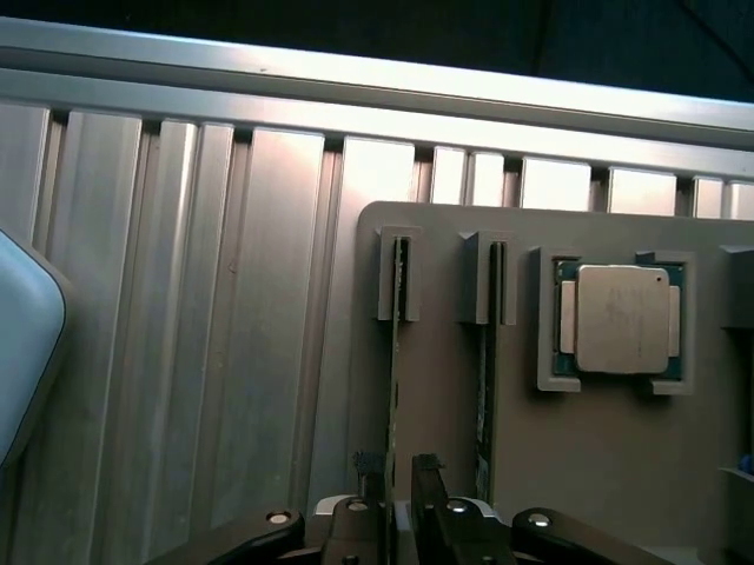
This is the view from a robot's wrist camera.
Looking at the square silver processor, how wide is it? 4 centimetres
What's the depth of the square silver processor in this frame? 18 centimetres
